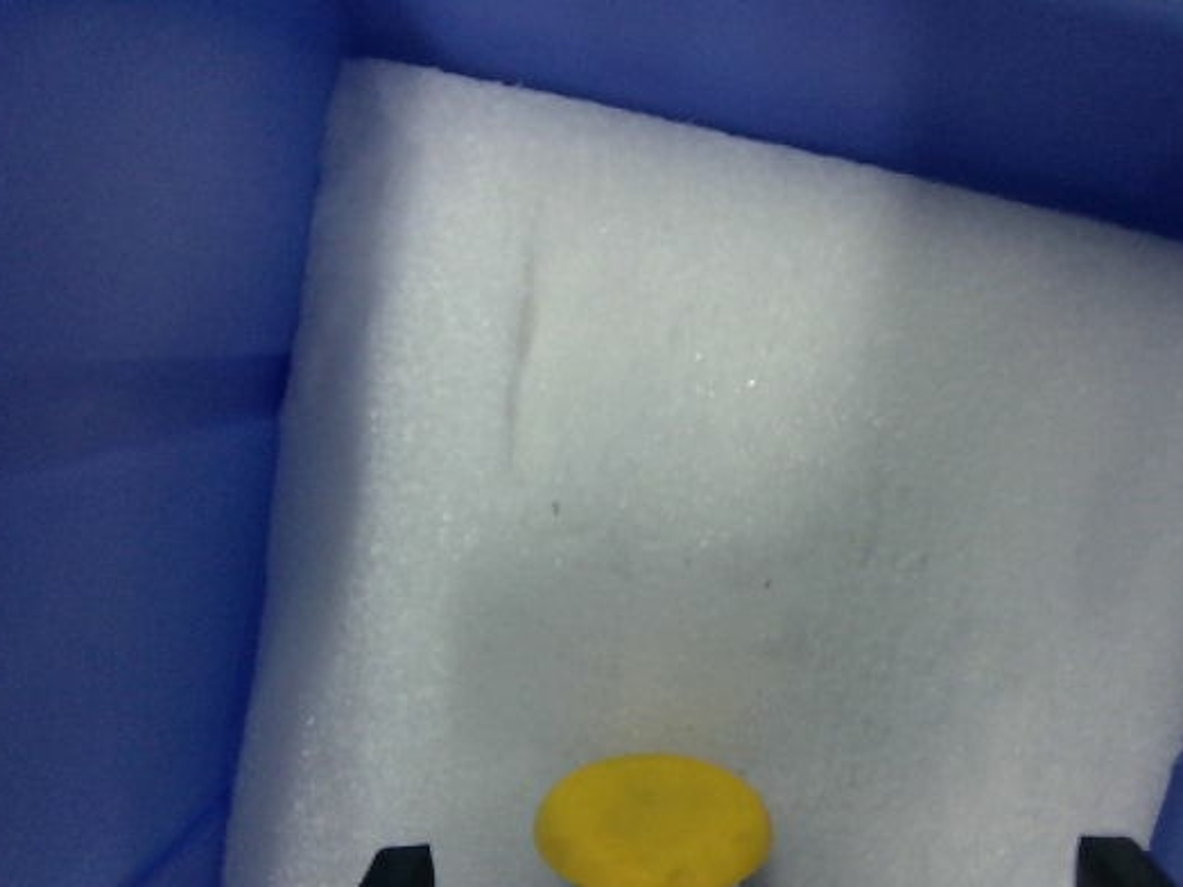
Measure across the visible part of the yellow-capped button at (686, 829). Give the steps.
Real span ~ 3.8 cm
Opposite edges: (534, 829), (770, 829)
Apparent span = 770 - 534 = 236 px
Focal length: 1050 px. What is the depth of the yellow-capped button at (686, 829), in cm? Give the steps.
Distance = focal length * real span / apparent span = 1050 * 3.8 / 236 = 16.9 cm
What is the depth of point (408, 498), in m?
0.186
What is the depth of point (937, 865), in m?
0.194
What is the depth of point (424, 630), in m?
0.188
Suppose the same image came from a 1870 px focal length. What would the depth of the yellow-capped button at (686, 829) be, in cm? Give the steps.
Distance = focal length * real span / apparent span = 1870 * 3.8 / 236 = 30.1 cm
